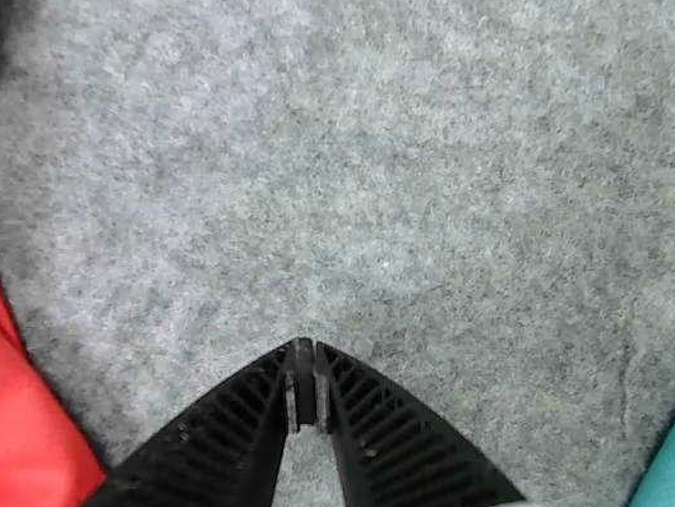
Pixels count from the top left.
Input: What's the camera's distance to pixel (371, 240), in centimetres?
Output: 14.6 cm.
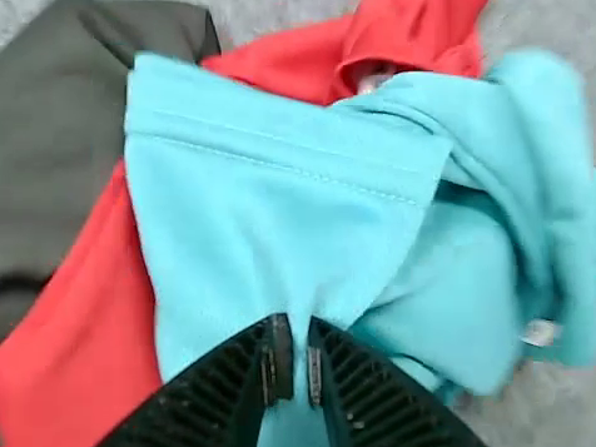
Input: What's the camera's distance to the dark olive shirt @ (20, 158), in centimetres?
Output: 21.0 cm.
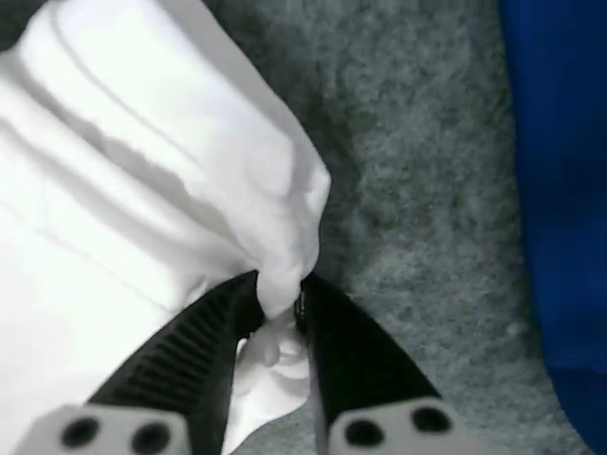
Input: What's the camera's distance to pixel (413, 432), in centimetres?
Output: 7.5 cm.
